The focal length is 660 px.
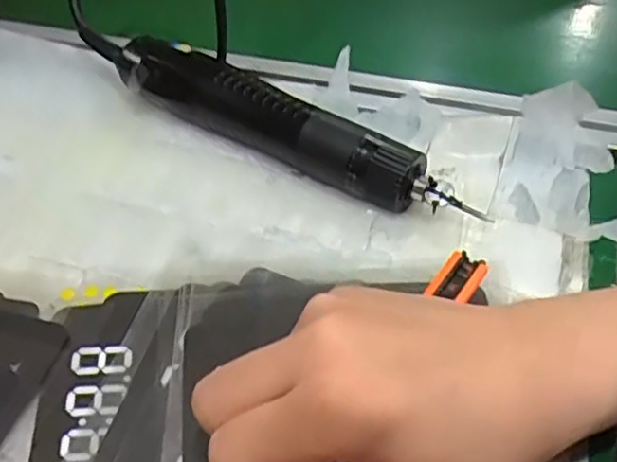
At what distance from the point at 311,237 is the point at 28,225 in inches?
5.74

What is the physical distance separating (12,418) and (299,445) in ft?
0.45

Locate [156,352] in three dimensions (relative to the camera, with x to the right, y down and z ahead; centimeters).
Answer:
(-6.4, 5.1, 27.6)

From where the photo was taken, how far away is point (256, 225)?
0.33 metres

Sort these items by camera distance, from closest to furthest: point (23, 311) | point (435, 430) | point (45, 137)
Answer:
point (435, 430) → point (23, 311) → point (45, 137)

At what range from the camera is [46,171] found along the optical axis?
367mm

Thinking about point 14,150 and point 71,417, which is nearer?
point 71,417

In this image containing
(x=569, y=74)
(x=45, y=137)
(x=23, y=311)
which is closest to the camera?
(x=23, y=311)

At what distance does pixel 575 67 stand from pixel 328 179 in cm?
39.6

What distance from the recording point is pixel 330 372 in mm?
187

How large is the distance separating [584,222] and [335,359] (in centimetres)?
20.1

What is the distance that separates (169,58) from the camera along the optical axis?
1.249 feet

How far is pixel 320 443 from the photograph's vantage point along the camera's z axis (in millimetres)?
183

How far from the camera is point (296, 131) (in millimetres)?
344

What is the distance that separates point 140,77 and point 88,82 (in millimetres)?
49

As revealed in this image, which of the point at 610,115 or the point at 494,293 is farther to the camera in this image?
the point at 610,115

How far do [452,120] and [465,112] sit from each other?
0.02 m

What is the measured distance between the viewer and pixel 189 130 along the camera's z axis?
38.4cm

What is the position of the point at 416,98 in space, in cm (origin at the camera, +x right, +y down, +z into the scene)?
(6.7, -8.2, 40.7)

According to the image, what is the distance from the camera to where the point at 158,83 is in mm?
382

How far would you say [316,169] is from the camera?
347 mm

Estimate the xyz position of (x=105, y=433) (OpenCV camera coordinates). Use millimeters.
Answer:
(-79, 78, 255)

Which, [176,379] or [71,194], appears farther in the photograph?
[71,194]
